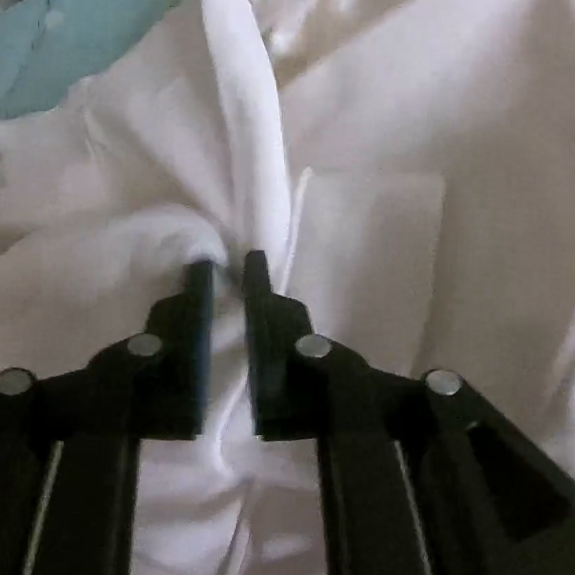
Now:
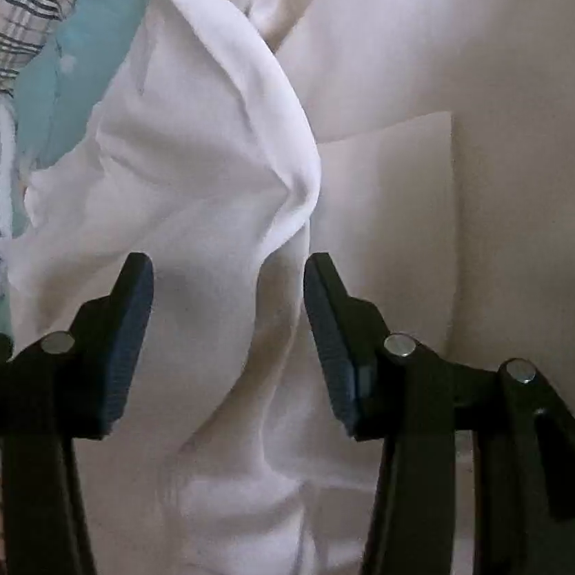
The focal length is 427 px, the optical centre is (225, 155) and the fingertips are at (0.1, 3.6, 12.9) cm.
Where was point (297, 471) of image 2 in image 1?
[240, 468]
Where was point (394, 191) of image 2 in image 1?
[378, 233]
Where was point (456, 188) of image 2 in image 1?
[438, 245]
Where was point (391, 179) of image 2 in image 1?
[377, 222]
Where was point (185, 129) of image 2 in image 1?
[174, 129]
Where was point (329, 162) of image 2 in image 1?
[318, 192]
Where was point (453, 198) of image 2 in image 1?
[433, 254]
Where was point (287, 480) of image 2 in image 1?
[225, 475]
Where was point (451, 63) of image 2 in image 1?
[456, 138]
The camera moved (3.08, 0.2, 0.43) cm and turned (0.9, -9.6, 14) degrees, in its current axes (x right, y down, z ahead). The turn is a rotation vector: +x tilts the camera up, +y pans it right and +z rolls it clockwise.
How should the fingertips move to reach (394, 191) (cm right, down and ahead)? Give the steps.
In image 1: (378, 233)
Lens distortion: small
Corrected for the turn = (378, 233) rotated by (-0.9, 9.6, -14) degrees = (482, 195)
Shift in x = 482 - 394 = 88 px
Pixels from centre = 482 - 225 = 257 px
Depth = (focal length * move right - pixels from centre * move ahead) / shift = (427 * 3.08 - 257 * 0.43) / 88 = (1315.16 - 110.51) / 88 = 1204.65 / 88 = 13.7 cm
Right of the camera ~ 5.8 cm
Down from the camera ~ 1.2 cm
From the fingertips = (right, down, depth) - fingertips = (5.8, 1.2, 13.7) - (0.1, 3.6, 12.9) = (5.7, -2.4, 0.8) cm
Between the fingers? no
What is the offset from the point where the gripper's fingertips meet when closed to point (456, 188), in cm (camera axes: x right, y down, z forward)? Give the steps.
In image 1: (438, 245)
Lens distortion: significant, but it mostly cancels in the depth
Corrected for the turn = (438, 245) rotated by (-0.9, 9.6, -14) degrees = (556, 193)
Shift in x = 556 - 456 = 100 px
Pixels from centre = 556 - 225 = 331 px
Depth = (focal length * move right - pixels from centre * move ahead) / shift = (427 * 3.08 - 331 * 0.43) / 100 = (1315.16 - 142.33) / 100 = 1172.83 / 100 = 11.7 cm
Right of the camera ~ 7.1 cm
Down from the camera ~ 1.0 cm
From the fingertips = (right, down, depth) - fingertips = (7.1, 1.0, 11.7) - (0.1, 3.6, 12.9) = (7.0, -2.6, -1.2) cm
Between the fingers? no
